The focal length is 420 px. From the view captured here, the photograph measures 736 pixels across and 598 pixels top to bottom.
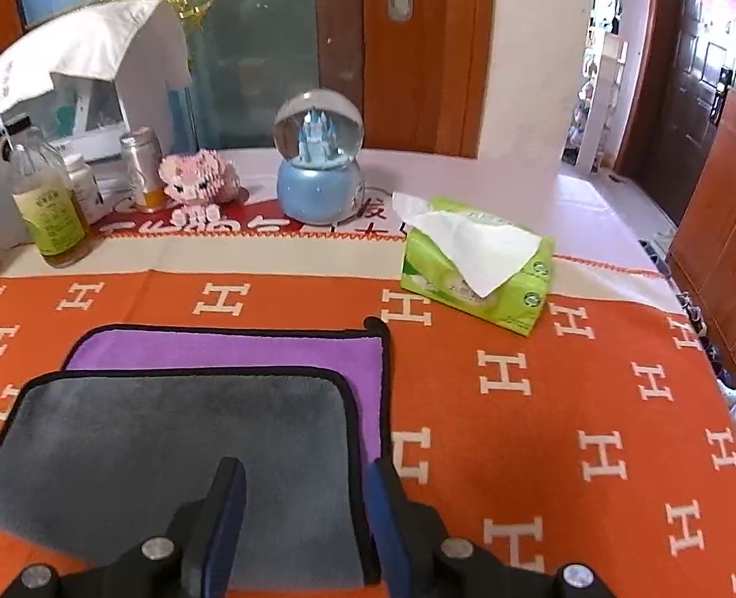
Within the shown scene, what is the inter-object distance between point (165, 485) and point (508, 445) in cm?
24.9

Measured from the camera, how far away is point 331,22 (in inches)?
21.83

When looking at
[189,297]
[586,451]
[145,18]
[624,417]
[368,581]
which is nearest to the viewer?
[368,581]

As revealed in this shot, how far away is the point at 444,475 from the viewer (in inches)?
10.58

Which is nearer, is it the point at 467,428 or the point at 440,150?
the point at 467,428

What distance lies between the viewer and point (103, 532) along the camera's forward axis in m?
0.197

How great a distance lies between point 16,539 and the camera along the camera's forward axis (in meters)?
0.186

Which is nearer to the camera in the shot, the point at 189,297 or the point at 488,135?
the point at 189,297

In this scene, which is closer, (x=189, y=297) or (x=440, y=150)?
(x=189, y=297)

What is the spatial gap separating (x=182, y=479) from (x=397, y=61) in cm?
62.7

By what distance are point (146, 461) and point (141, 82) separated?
0.521 meters

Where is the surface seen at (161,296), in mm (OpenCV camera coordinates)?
(-205, -7, 381)

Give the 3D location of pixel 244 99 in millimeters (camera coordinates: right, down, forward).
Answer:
(-202, -362, 656)

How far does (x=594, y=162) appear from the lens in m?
2.601

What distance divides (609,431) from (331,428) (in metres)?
0.237

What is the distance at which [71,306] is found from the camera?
1.203ft

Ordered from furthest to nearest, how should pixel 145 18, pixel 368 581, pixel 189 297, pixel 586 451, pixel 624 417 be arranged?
1. pixel 145 18
2. pixel 189 297
3. pixel 624 417
4. pixel 586 451
5. pixel 368 581

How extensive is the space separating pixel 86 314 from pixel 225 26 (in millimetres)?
505

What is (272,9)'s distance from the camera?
53.7 centimetres

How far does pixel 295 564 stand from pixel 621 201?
2.898 meters

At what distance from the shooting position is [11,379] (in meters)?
0.292

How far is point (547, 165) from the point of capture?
2.209 ft

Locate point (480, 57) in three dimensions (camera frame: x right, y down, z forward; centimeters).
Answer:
(18.4, -37.4, 55.0)
